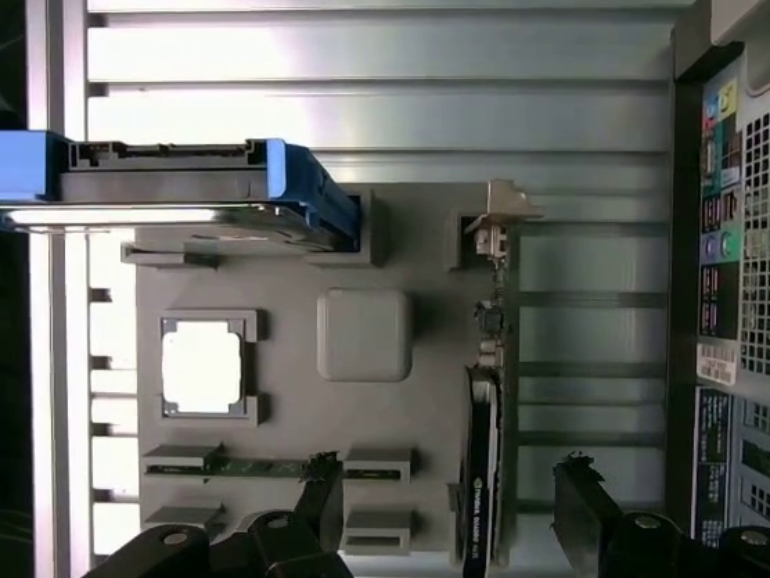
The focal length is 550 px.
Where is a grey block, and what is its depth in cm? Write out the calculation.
Pixel: (374, 531)
Opposite edges: (377, 510), (377, 555)
Size in the image = 555 - 510 = 45 px
Real size ≈ 2.4 cm
Distance from the camera = focal length × real size / size in the image = 550 × 2.4 / 45 = 29.3 cm
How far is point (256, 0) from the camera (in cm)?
31.1
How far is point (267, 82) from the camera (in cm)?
31.2
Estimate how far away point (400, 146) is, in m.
0.31
